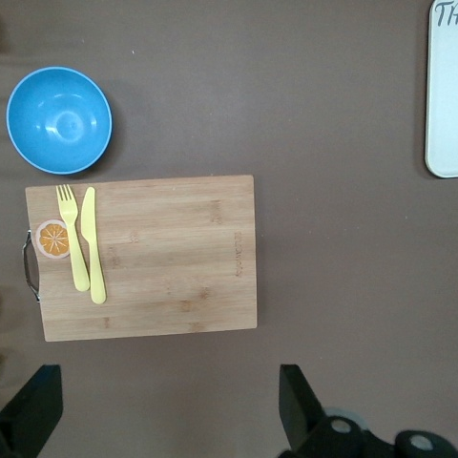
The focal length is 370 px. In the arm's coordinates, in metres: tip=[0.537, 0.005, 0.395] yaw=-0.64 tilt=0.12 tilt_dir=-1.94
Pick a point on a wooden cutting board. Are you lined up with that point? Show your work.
Wooden cutting board: pixel (177, 236)
Going straight down, the gripper lands at: (179, 223)
Error right in the picture ≈ -0.003 m
Error up in the picture ≈ -0.018 m
Picture right, in the arm's axes = (cos(yaw), sin(yaw)) = (cos(-0.64), sin(-0.64)) = (0.802, -0.597)
Picture up, in the arm's axes = (-sin(yaw), cos(yaw)) = (0.597, 0.802)
Move = error right × picture right + error up × picture up = -0.003 × (0.802, -0.597) + (-0.018) × (0.597, 0.802) = (-0.013, -0.013) m
New position = tip + move = (0.537, 0.005) + (-0.013, -0.013) = (0.524, -0.008) m
Distance to move = √((-0.013)² + (-0.013)²) = 0.018 m
Lined up (within 0.02 m)? 0.018 < 0.02, so yes
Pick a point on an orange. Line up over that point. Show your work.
Orange: pixel (51, 238)
Going straight down, the gripper lands at: (179, 223)
Error right in the picture ≈ -0.187 m
Error up in the picture ≈ -0.015 m
Picture right, in the arm's axes = (cos(yaw), sin(yaw)) = (cos(-0.64), sin(-0.64)) = (0.802, -0.597)
Picture up, in the arm's axes = (-sin(yaw), cos(yaw)) = (0.597, 0.802)
Move = error right × picture right + error up × picture up = -0.187 × (0.802, -0.597) + (-0.015) × (0.597, 0.802) = (-0.159, 0.100) m
New position = tip + move = (0.537, 0.005) + (-0.159, 0.100) = (0.378, 0.105) m
Distance to move = √((-0.159)² + 0.100²) = 0.188 m
Lined up to begin with (within 0.02 m)? 0.188 ≥ 0.02, so no
